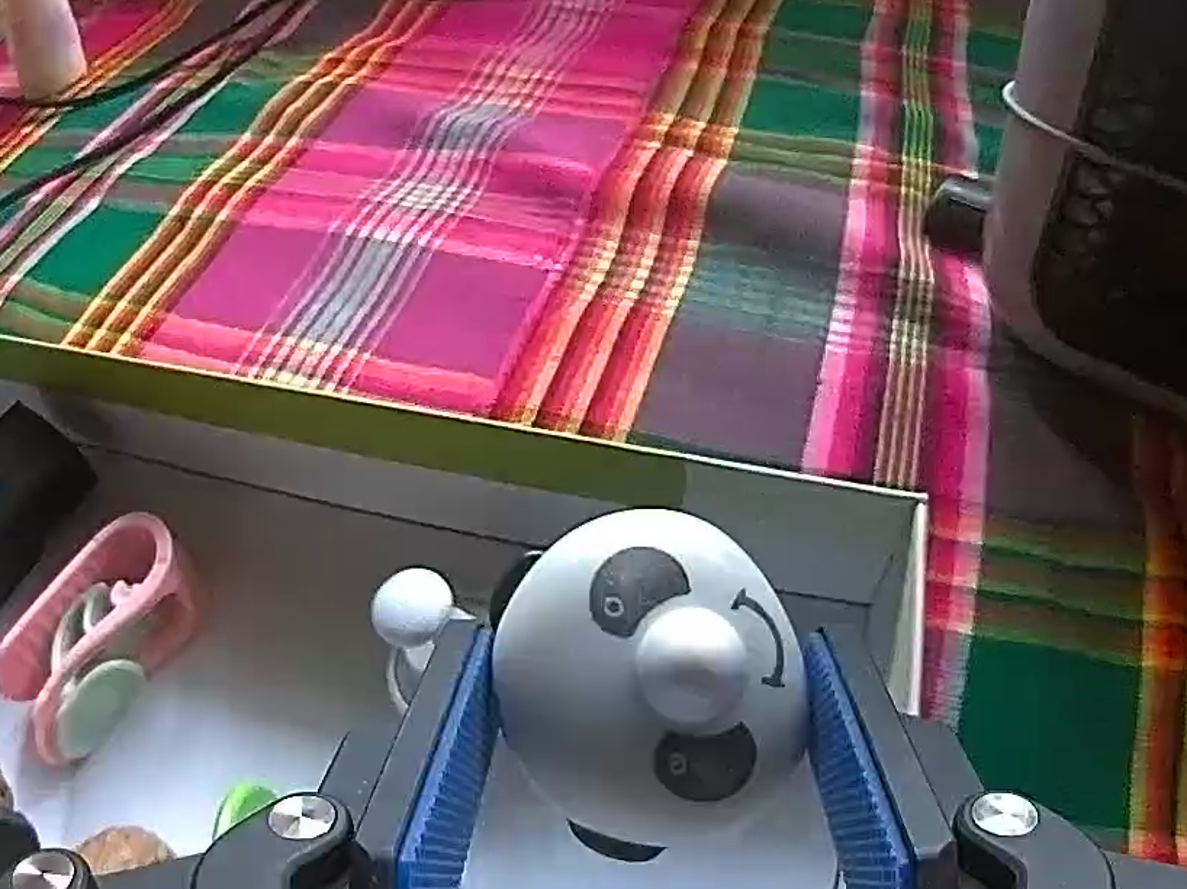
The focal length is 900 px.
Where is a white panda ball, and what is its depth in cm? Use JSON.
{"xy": [650, 695], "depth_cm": 10.4}
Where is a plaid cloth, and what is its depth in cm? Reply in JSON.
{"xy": [611, 197], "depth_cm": 23.5}
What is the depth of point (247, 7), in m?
0.340
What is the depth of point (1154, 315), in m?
0.163
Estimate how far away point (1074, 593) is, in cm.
15.9
